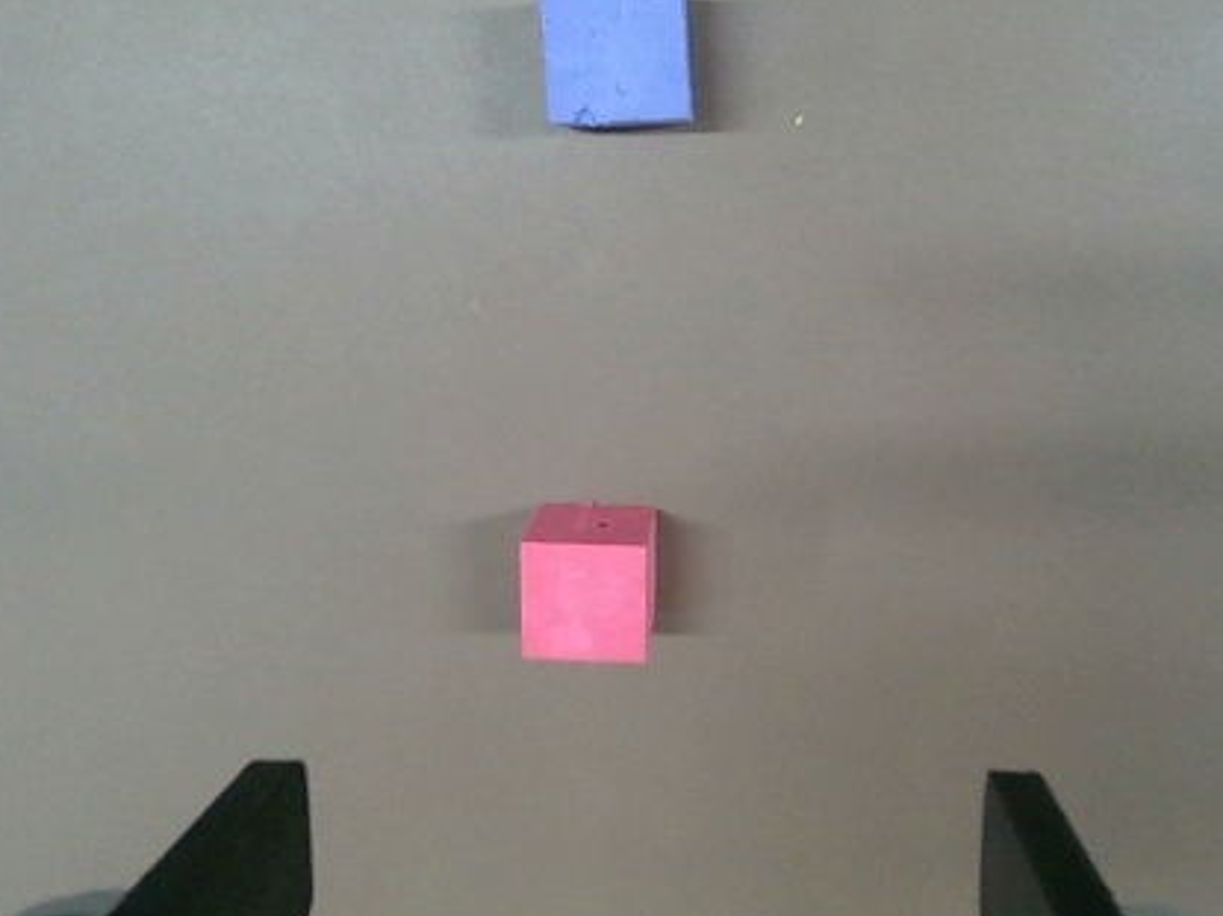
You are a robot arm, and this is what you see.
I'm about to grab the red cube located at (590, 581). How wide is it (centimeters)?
About 6.5 cm

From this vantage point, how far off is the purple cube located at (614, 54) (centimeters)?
About 48.8 cm

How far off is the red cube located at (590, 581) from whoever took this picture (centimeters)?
About 53.8 cm

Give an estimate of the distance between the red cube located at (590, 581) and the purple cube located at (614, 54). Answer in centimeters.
About 23.9 cm

